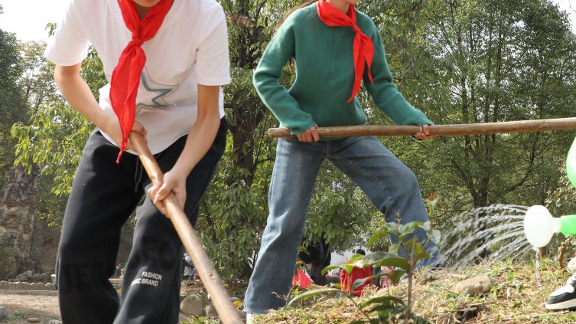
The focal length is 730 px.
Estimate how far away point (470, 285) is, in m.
3.059
